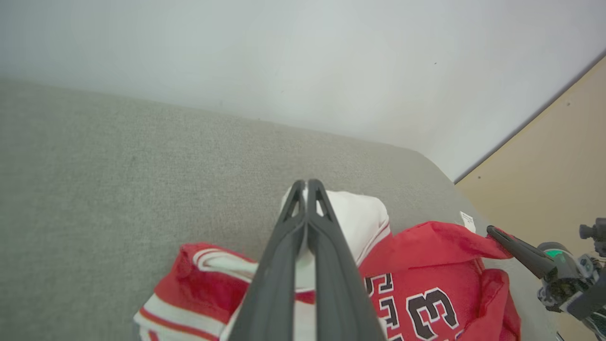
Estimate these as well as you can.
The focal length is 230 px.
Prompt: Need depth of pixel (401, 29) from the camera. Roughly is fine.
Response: 50 centimetres or so.

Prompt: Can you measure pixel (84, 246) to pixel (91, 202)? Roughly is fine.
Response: Close to 3 centimetres.

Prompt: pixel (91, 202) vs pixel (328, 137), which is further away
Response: Pixel (328, 137) is more distant.

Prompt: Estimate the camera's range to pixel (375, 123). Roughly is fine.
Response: 68 centimetres, roughly.

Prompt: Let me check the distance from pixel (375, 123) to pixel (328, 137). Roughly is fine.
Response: 33 centimetres or so.

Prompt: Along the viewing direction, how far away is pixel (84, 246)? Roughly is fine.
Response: It's roughly 14 centimetres from the lens.

